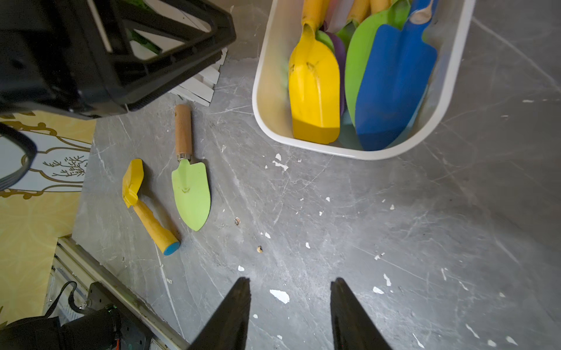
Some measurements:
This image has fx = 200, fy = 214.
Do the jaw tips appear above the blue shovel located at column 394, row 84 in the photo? No.
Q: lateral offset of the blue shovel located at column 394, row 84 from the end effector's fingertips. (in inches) Right: 3.6 in.
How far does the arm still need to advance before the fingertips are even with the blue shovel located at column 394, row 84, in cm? 12.0 cm.
